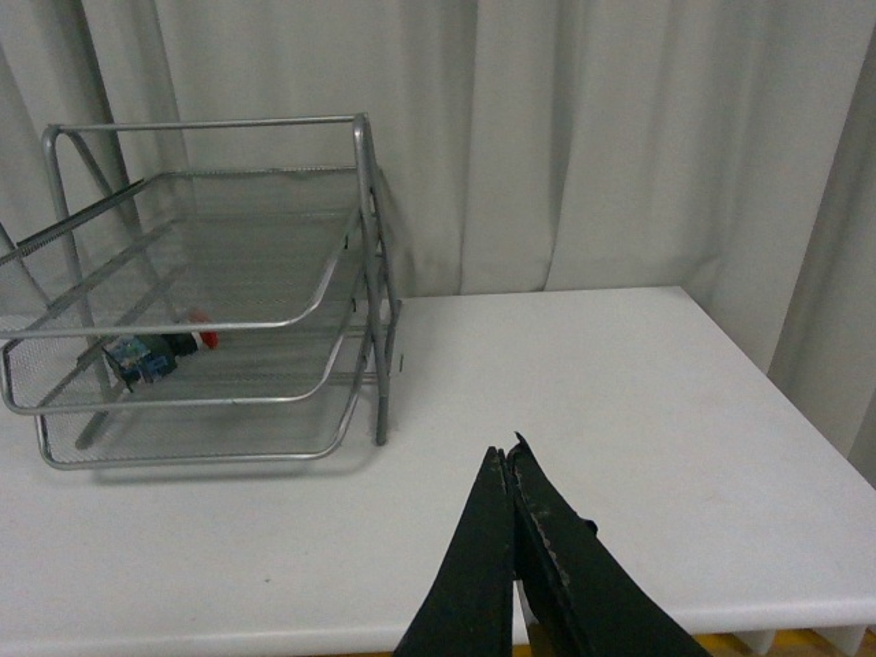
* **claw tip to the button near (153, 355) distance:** 40.8cm.
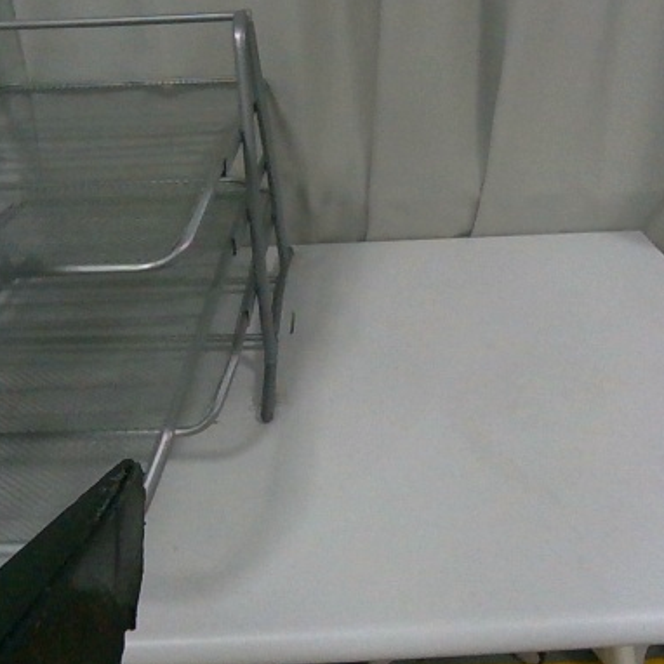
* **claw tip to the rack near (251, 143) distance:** 41.3cm.
